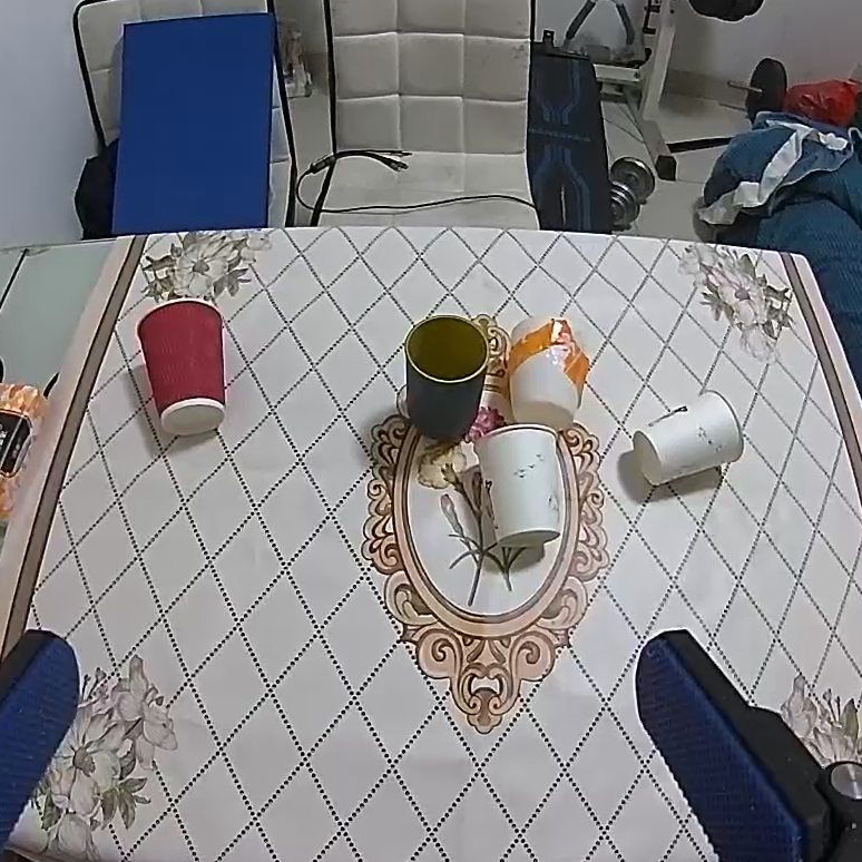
The red cup near <178, 334> is not as close as the orange-and-white cup near <549, 369> to which side edge of the photo, left or right?
right

Which side of the red cup near <178, 334>, left or right as the camera sees it, would you poke so that it slides closer to the white cup near <518, 459>?
left

